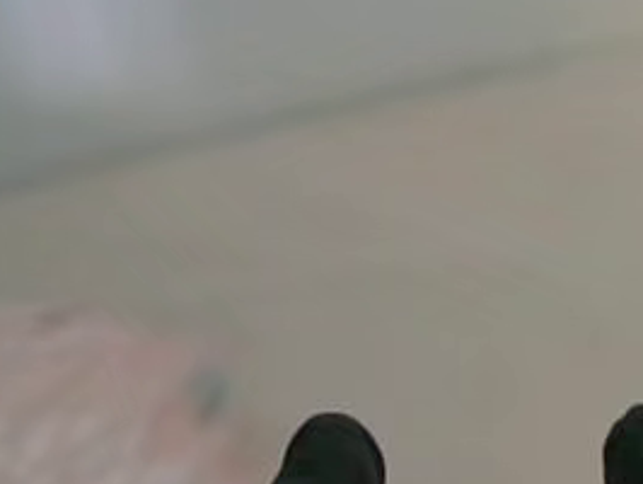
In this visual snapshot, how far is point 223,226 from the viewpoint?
0.880m

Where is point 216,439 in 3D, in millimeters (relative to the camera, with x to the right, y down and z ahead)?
(-56, 108, 541)

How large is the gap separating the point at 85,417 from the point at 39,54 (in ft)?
1.624

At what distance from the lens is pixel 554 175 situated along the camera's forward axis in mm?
891

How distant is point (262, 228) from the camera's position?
870 millimetres

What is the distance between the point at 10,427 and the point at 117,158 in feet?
1.678

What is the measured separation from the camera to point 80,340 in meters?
0.577

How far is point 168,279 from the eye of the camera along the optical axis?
827 millimetres

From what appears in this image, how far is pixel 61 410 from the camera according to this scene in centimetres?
51.2

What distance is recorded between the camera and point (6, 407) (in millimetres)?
510

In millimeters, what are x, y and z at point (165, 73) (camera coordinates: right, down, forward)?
(-144, -156, 956)

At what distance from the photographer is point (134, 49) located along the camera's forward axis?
3.074 feet

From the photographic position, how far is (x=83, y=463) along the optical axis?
47.8 centimetres

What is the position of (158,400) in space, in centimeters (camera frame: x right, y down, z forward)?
(-8.7, 8.7, 54.2)
